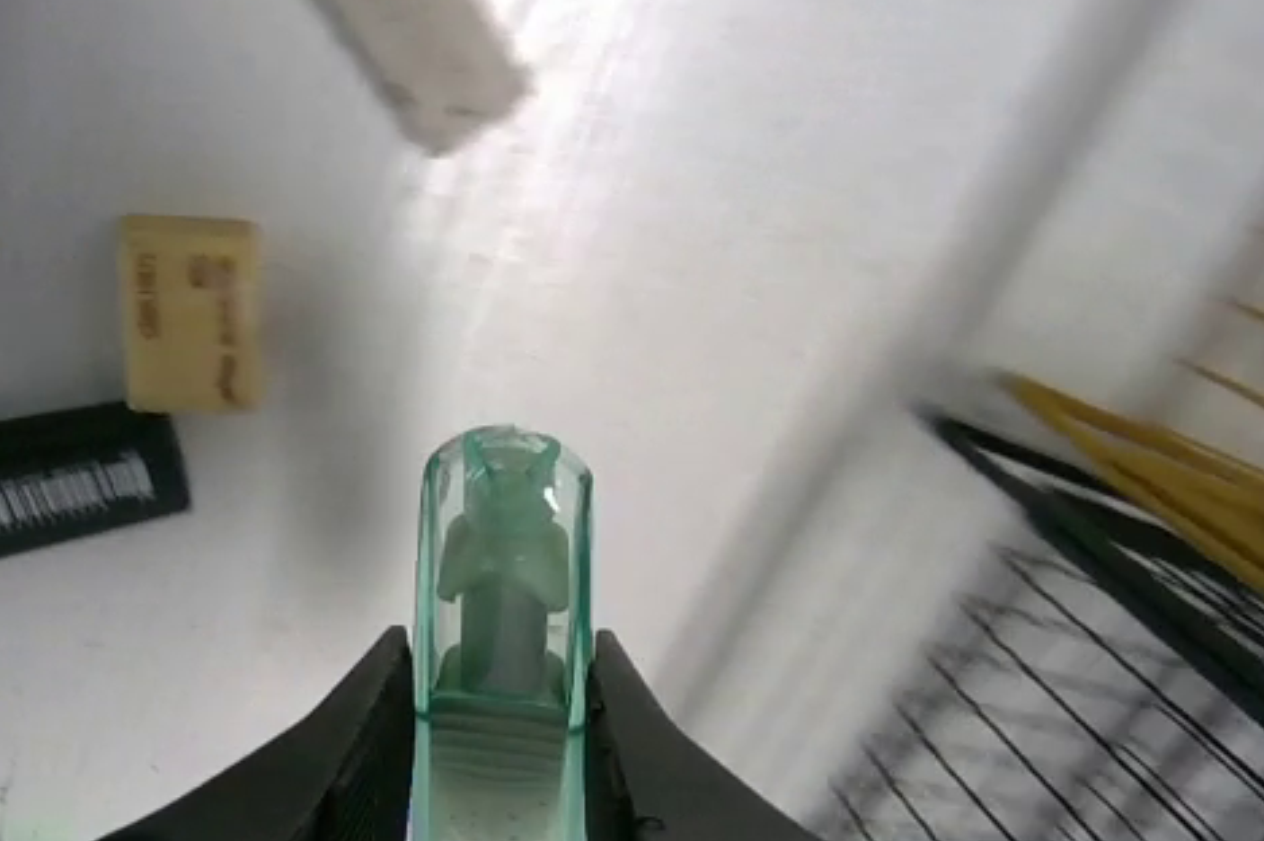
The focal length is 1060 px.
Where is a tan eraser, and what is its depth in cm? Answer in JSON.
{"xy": [190, 273], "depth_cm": 17.8}
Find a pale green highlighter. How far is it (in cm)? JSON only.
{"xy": [502, 559], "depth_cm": 13.8}
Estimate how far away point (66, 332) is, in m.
0.189
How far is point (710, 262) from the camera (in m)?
0.211
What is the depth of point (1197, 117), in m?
0.220
